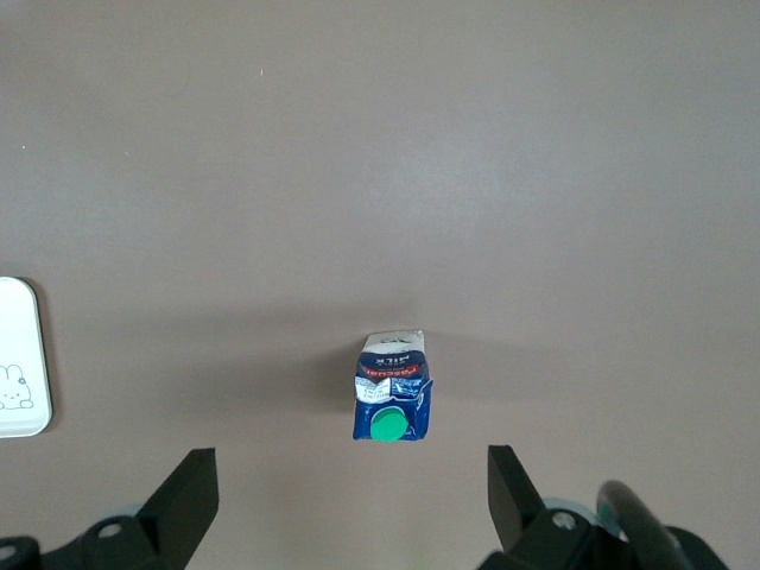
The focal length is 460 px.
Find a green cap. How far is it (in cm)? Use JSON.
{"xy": [388, 426], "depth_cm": 41.7}
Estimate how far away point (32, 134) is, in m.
0.591
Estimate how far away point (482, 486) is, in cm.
63.7
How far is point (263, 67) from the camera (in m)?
0.576
